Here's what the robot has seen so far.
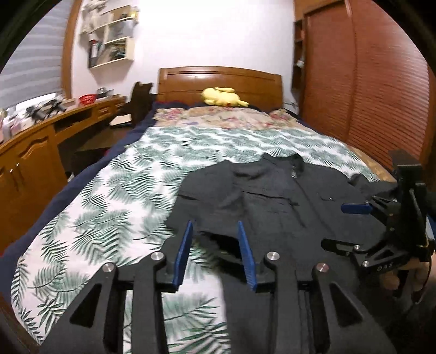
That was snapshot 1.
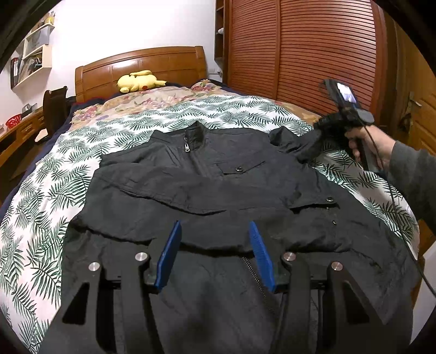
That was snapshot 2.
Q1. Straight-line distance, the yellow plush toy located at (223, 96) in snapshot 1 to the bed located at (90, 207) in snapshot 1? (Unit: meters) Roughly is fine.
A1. 1.6 metres.

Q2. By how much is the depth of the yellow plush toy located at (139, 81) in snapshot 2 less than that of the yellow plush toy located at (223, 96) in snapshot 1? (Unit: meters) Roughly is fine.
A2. 0.3 metres.

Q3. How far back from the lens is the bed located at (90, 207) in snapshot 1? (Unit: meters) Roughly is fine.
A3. 0.4 metres.

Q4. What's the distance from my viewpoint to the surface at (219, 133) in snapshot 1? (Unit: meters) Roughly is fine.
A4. 0.9 metres.

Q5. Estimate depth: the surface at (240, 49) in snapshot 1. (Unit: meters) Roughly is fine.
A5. 1.5 metres.

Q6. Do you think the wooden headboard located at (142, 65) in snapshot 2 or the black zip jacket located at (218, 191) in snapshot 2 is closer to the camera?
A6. The black zip jacket.

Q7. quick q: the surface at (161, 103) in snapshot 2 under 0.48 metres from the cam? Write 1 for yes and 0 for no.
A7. 0

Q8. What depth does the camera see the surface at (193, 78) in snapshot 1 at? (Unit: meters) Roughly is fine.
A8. 1.6 metres.

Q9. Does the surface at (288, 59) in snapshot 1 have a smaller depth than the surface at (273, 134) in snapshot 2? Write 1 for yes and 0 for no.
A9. 0

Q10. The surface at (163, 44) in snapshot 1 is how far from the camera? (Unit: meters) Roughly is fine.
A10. 1.4 metres.

